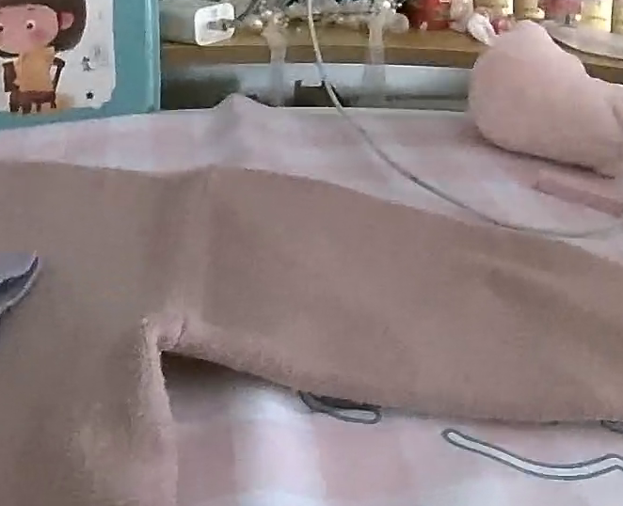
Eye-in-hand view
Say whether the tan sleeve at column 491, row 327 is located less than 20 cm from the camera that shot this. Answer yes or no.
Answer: No.
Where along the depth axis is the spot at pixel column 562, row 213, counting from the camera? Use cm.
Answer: 36.3
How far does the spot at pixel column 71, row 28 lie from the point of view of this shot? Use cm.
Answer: 42.9
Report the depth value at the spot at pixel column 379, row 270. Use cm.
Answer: 27.4
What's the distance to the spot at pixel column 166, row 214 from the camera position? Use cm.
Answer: 30.1
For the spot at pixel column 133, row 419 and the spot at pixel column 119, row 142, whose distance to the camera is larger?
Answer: spot at pixel column 119, row 142
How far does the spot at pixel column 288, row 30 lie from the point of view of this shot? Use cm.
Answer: 50.2
